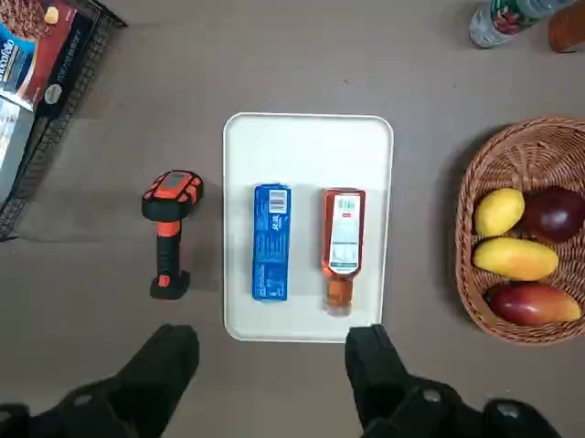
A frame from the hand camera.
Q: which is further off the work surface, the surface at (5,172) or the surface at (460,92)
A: the surface at (5,172)
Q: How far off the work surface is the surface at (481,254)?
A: 0.047 meters
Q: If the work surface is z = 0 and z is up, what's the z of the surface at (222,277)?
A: 0.000 meters
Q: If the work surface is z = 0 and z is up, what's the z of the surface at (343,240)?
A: 0.059 meters
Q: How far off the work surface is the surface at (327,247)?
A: 0.055 meters
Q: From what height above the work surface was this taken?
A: 0.576 meters
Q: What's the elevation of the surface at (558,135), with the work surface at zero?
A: 0.030 meters
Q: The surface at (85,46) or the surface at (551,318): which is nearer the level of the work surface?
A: the surface at (85,46)
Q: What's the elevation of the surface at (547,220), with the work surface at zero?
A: 0.062 meters
